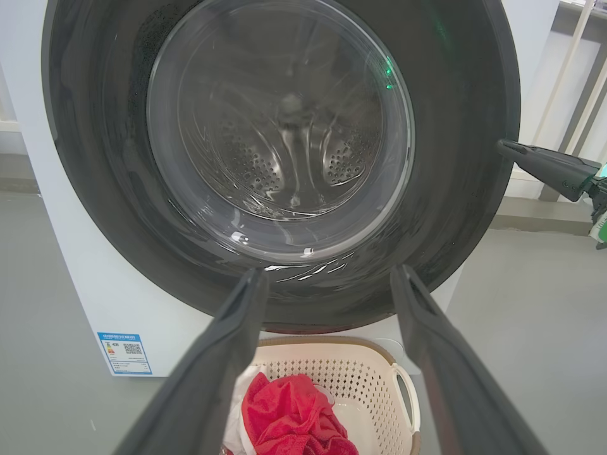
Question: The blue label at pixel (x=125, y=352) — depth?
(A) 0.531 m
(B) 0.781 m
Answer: A

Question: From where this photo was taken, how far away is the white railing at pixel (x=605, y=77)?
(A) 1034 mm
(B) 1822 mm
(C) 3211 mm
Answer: A

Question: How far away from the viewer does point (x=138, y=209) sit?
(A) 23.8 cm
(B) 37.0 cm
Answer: B

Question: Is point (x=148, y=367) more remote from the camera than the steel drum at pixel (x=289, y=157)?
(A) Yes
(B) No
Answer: A

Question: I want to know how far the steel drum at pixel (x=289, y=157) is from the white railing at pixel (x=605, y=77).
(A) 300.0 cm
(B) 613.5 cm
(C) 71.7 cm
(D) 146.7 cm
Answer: D

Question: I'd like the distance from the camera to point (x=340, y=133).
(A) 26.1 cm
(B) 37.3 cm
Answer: B

